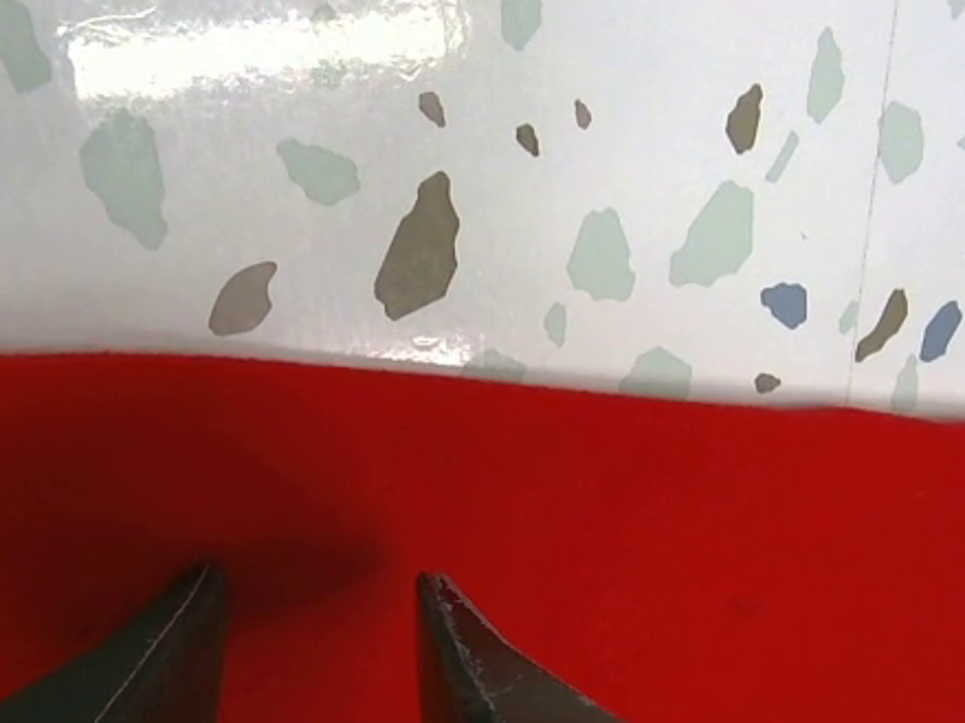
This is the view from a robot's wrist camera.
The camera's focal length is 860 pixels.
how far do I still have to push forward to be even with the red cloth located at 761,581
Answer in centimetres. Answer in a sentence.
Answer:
Only counting the approach direction, the red cloth located at 761,581 is forward of the fingertip plane by 3.0 cm.
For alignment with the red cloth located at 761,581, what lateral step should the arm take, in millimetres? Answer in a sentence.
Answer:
Seen from the wrist camera, the red cloth located at 761,581 is offset from the fingertips by 103 mm to the right.
